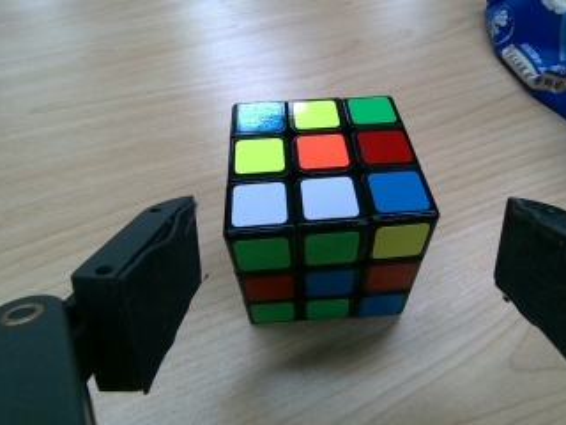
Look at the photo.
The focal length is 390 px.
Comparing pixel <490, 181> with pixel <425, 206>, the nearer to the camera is pixel <425, 206>.
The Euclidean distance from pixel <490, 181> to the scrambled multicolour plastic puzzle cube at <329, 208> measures 5.0 inches.
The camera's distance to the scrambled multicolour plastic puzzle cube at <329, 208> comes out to 3.6 inches.
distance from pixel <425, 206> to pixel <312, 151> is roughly 1.3 inches
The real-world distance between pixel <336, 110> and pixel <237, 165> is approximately 1.4 inches.
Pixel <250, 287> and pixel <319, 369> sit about 1.6 inches from each other.
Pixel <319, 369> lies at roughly 5.1 inches from the camera.
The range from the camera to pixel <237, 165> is 4.0 inches.
